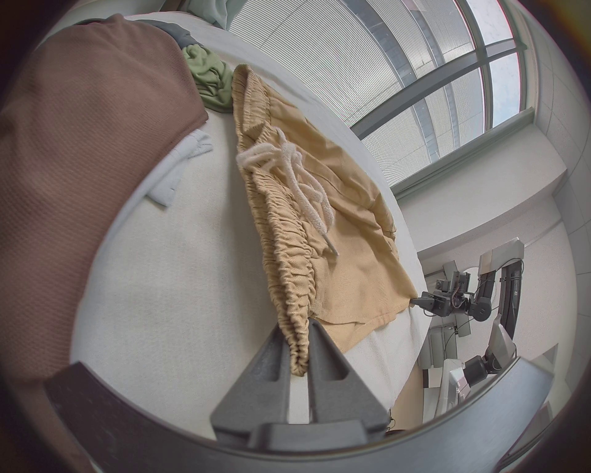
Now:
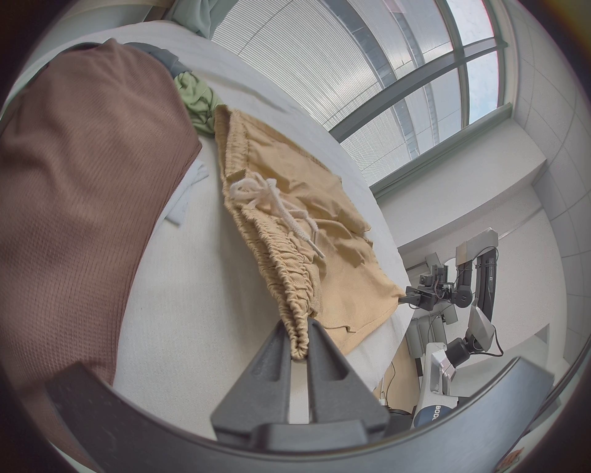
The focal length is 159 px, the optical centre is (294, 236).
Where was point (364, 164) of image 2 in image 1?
[383, 165]
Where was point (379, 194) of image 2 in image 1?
[397, 197]
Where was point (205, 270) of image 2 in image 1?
[193, 273]
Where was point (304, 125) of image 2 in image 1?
[324, 118]
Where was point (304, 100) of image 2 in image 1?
[323, 97]
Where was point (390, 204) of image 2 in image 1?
[408, 207]
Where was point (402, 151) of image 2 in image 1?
[422, 154]
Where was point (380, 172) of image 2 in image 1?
[399, 174]
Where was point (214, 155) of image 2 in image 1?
[223, 130]
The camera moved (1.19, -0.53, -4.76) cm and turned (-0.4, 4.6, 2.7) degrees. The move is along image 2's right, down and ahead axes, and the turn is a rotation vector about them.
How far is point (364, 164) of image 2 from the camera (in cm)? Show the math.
In image 1: (383, 165)
Lens distortion: too large to triangulate
Depth by eye ≈ 163.4 cm
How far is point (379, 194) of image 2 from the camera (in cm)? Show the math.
In image 1: (397, 197)
Lens distortion: too large to triangulate
Depth by eye ≈ 191.5 cm
